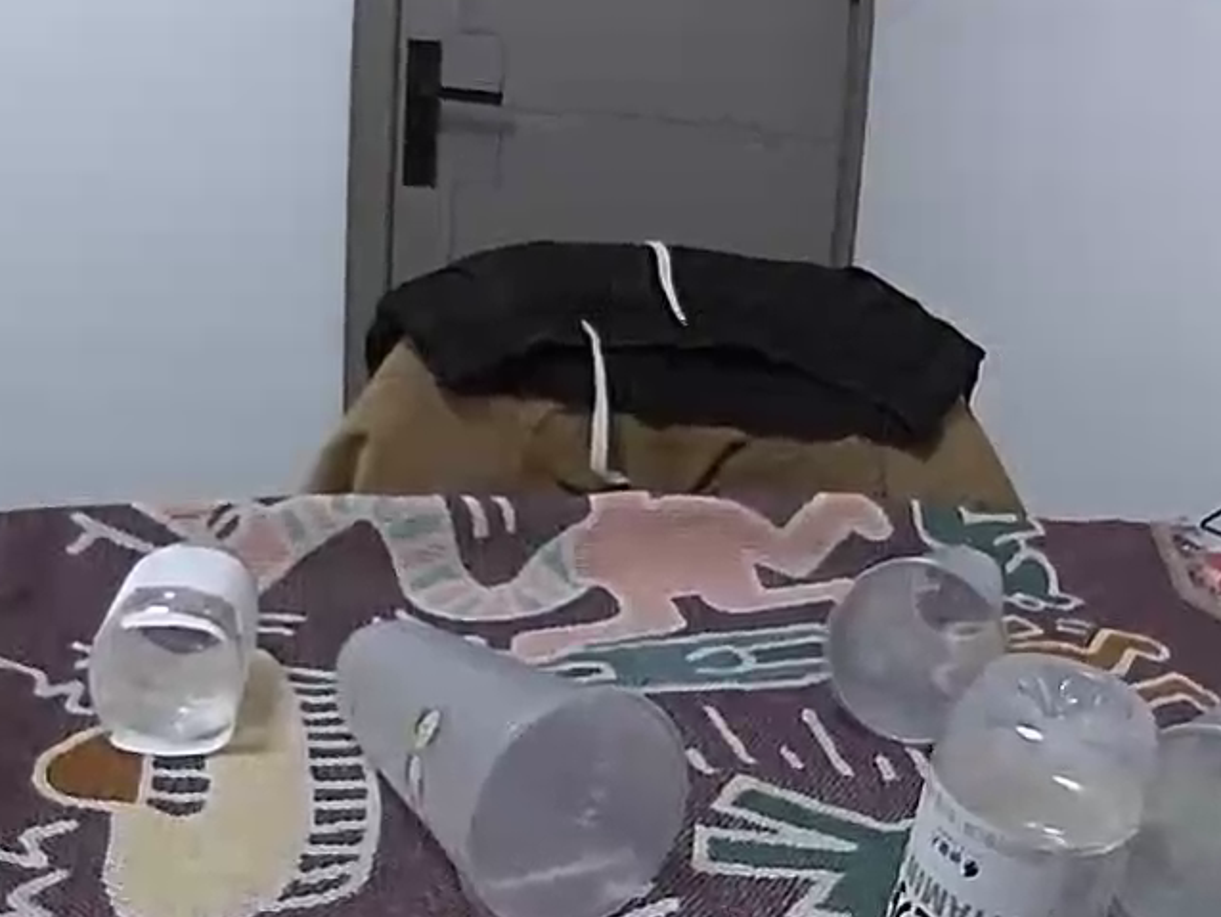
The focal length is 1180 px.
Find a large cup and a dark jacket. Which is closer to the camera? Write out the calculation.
Large cup: pixel (508, 768), depth ~ 35.1 cm
Dark jacket: pixel (670, 357), depth ~ 90.6 cm
Compare the depths: 35.1 < 90.6
Answer: large cup
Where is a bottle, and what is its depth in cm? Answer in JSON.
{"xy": [1011, 879], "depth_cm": 26.4}
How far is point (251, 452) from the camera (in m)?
1.883
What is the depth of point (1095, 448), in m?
1.359
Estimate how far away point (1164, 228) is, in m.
1.176
